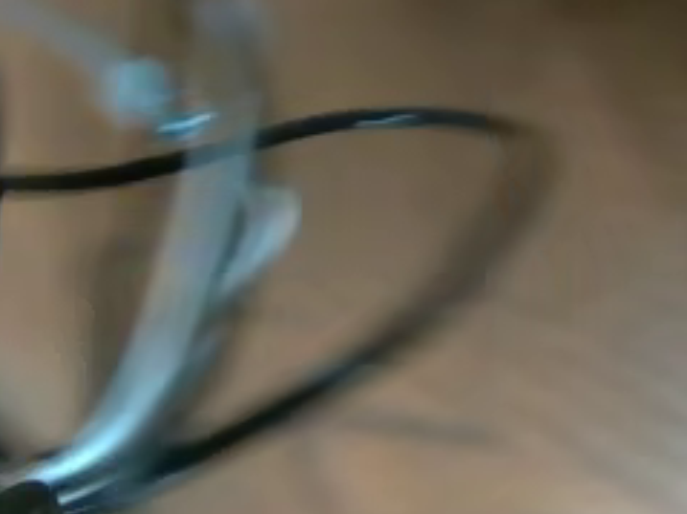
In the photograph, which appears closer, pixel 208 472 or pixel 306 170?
pixel 306 170

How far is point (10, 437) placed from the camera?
59.0 cm

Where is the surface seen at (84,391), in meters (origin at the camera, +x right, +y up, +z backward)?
(-0.127, -0.067, -0.492)

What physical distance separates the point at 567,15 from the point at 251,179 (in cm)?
16.0

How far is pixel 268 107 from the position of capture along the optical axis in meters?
0.344

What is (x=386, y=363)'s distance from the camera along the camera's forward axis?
11.37 inches

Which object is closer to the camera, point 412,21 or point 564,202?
point 564,202

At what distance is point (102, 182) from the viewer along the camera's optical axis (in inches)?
18.59

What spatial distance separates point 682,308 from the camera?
0.655 feet

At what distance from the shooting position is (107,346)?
1.530 ft

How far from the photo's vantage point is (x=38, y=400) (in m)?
0.548

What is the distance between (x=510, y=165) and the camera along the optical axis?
0.244 meters

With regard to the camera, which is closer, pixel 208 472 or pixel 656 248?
pixel 656 248

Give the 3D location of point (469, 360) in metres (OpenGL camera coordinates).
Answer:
(0.036, -0.029, -0.258)

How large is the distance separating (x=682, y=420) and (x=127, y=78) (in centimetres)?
32.2

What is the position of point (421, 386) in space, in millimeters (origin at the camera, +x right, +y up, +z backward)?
(24, -38, -275)

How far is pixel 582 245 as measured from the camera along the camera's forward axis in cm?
22.3

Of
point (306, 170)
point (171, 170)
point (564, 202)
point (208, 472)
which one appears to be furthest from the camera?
point (171, 170)

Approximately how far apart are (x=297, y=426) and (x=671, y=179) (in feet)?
0.568

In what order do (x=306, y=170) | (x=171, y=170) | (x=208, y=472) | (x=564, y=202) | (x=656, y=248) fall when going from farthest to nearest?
(x=171, y=170) > (x=208, y=472) > (x=306, y=170) > (x=564, y=202) > (x=656, y=248)

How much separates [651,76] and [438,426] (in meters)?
0.118

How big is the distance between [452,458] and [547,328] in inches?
2.10

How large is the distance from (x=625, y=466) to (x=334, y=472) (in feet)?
0.399
